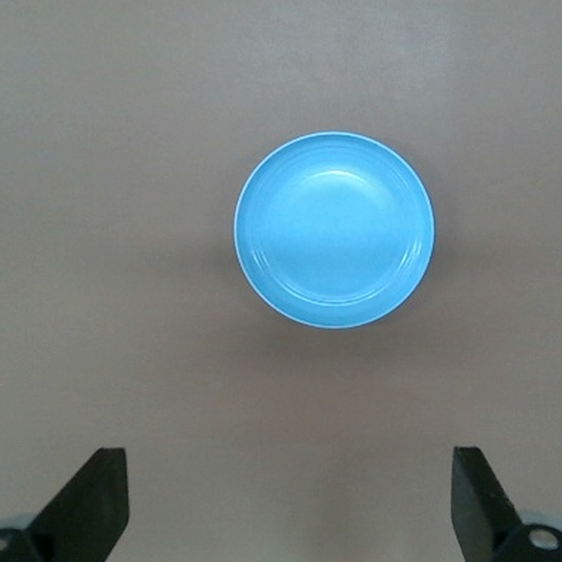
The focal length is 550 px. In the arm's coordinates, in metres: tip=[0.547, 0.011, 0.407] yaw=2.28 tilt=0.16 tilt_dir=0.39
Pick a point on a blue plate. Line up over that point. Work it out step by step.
Blue plate: at (332, 224)
Going straight down, the gripper lands at: (334, 217)
Gap right in the picture ≈ -0.003 m
Gap up in the picture ≈ -0.007 m
Picture right, in the arm's axes = (cos(yaw), sin(yaw)) = (cos(2.28), sin(2.28)) = (-0.651, 0.759)
Picture up, in the arm's axes = (-sin(yaw), cos(yaw)) = (-0.759, -0.651)
Move = gap right × picture right + gap up × picture up = -0.003 × (-0.651, 0.759) + (-0.007) × (-0.759, -0.651) = (0.007, 0.002) m
New position = tip + move = (0.547, 0.011) + (0.007, 0.002) = (0.554, 0.013) m
Length of the move = √(0.007² + 0.002²) = 0.007 m
Lined up before the move (within 0.02 m)? 0.007 < 0.02, so yes
